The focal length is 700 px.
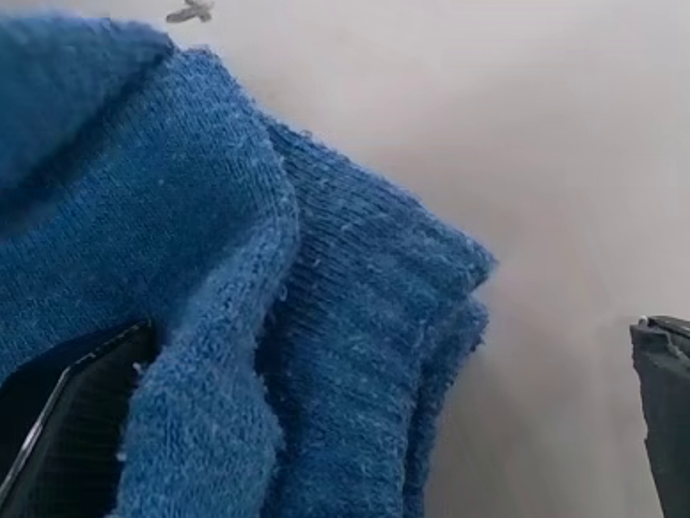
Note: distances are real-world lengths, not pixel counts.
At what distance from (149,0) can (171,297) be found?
7.3 cm

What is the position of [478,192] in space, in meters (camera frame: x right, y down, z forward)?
(0.023, -0.011, 0.121)

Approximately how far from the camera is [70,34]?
3.34 inches

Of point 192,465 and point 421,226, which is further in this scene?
point 421,226

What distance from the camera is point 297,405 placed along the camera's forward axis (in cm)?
8.6

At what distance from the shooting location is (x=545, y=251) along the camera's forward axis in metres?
0.12

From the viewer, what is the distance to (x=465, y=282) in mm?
93

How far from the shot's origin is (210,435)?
0.236 feet

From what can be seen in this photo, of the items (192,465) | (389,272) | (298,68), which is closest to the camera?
(192,465)

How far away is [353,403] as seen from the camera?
85 mm

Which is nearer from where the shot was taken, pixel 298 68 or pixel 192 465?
pixel 192 465

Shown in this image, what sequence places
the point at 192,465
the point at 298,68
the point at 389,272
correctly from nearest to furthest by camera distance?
the point at 192,465 → the point at 389,272 → the point at 298,68

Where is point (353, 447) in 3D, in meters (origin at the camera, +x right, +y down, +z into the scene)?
(0.001, 0.022, 0.083)

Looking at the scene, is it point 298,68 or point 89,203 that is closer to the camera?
point 89,203

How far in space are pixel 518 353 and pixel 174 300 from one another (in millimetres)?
54

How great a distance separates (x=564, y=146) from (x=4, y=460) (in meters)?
0.10

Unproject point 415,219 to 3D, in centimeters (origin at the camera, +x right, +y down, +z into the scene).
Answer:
(0.9, -0.5, 9.4)

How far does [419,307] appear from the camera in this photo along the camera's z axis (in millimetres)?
90

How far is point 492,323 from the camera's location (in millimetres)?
111

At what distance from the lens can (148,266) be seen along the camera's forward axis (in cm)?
9.2

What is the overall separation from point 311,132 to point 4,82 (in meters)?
0.05

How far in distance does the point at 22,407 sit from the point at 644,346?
7.6 cm

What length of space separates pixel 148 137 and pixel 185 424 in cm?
4.0
